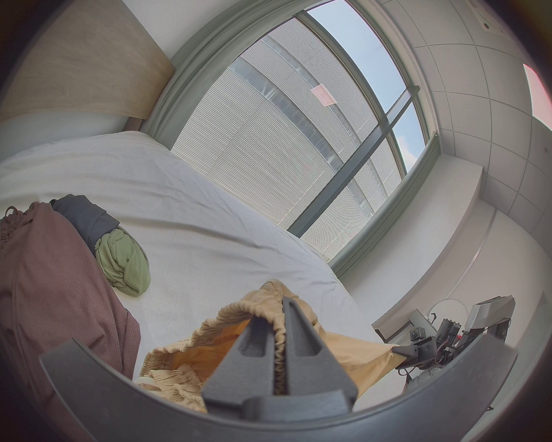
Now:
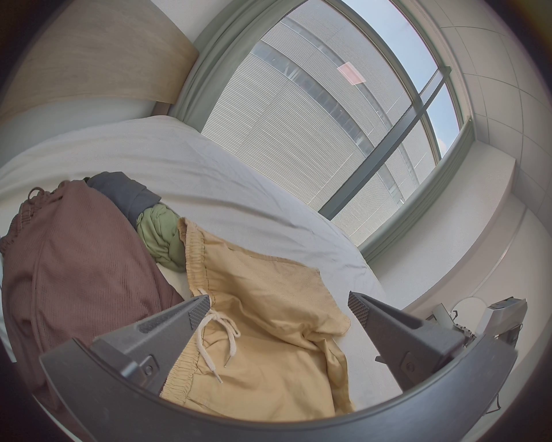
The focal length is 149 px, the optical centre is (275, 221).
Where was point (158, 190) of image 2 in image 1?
[119, 214]
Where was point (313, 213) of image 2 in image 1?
[281, 231]
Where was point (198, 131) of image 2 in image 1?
[168, 148]
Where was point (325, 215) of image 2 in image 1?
[294, 232]
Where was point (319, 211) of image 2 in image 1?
[288, 229]
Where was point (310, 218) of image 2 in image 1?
[277, 237]
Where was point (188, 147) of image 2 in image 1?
[155, 166]
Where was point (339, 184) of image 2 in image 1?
[307, 202]
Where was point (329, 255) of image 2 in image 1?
[294, 273]
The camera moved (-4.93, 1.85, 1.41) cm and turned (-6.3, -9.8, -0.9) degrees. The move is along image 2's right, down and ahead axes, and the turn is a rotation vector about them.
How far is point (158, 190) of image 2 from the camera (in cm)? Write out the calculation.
Same point in image 1: (119, 214)
Lens distortion: too large to triangulate
Depth ≈ 29.8 cm
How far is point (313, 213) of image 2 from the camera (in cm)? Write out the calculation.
Same point in image 1: (281, 231)
Lens distortion: small
Without the rotation = (281, 231) rotated by (6.3, 9.8, 0.9) degrees = (307, 215)
Parallax in x = 307 - 313 = -6 px, too small to triangulate
Depth ≈ 119.1 cm
